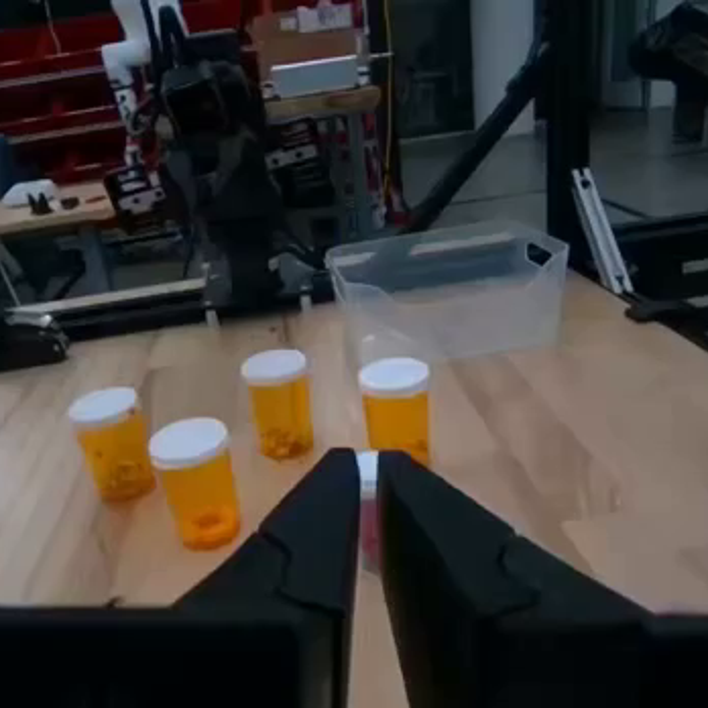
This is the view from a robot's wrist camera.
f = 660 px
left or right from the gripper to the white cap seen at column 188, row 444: left
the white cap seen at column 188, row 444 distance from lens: 37.7cm
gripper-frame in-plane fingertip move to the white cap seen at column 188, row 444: 8.6cm to the left / 11.2cm down
